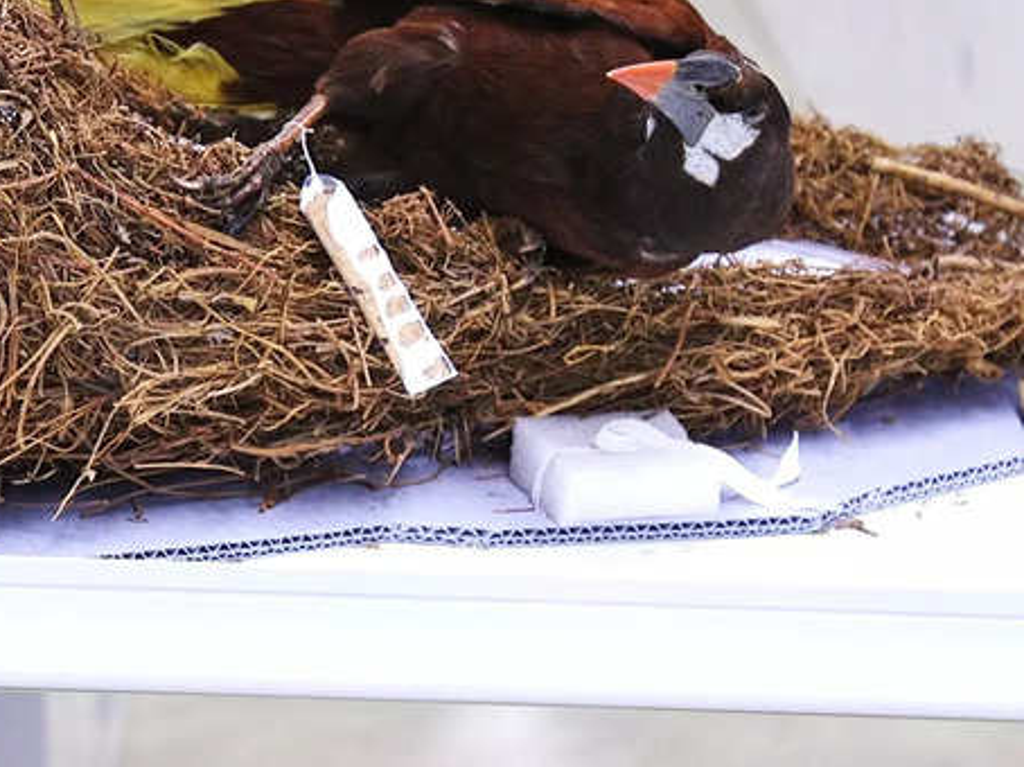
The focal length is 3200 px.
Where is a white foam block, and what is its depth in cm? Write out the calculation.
Position in the image: (628, 486)
Edges: (533, 495), (720, 481)
Span in the image = √((720 - 533)² + (495 - 481)²) = 188 px
Actual span ≈ 6.3 cm
Depth = focal length · actual span / span in the image = 3200 · 6.3 / 188 = 107.2 cm
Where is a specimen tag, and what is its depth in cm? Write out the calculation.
Position in the image: (375, 283)
Edges: (312, 174), (434, 384)
Span in the image = √((434 - 312)² + (384 - 174)²) = 243 px
Actual span ≈ 8.2 cm
Depth = focal length · actual span / span in the image = 3200 · 8.2 / 243 = 108.0 cm
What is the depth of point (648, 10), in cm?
112.6
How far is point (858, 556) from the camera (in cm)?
106.4
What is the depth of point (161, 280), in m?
1.069
